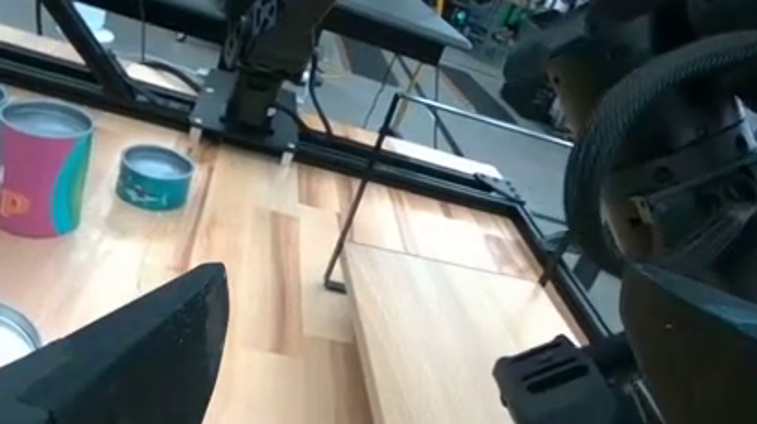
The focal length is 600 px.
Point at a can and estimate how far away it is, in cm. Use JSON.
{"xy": [43, 126], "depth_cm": 43.5}
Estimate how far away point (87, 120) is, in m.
0.448
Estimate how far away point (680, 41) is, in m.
0.202
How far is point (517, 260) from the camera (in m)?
0.695
